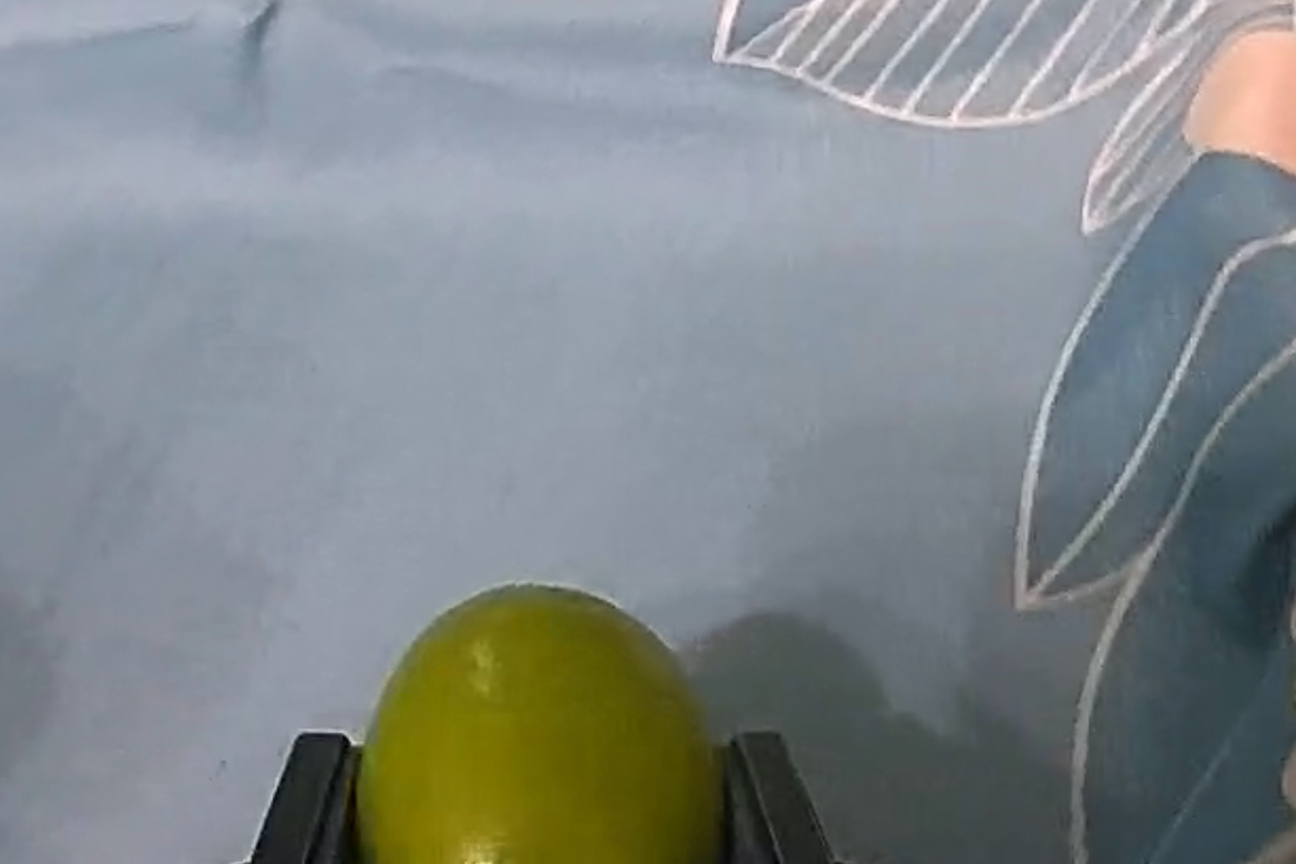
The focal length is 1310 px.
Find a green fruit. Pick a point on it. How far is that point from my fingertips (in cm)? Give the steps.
Where the fingertips would meet: pixel (551, 794), depth ≈ 12.9 cm
Green fruit: pixel (542, 801), depth ≈ 9.9 cm
Forward = object depth - fingertip depth = 9.9 - 12.9 = -3.0 cm
Right of the fingertips ≈ -0.1 cm
Down from the fingertips ≈ -0.8 cm
Distance = sqrt(forward^2 + right^2 + down^2) = sqrt((-3.0)^2 + (-0.1)^2 + (-0.8)^2) = 3.1 cm
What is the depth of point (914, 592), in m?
0.168
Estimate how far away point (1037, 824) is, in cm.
14.6
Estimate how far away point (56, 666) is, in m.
0.189
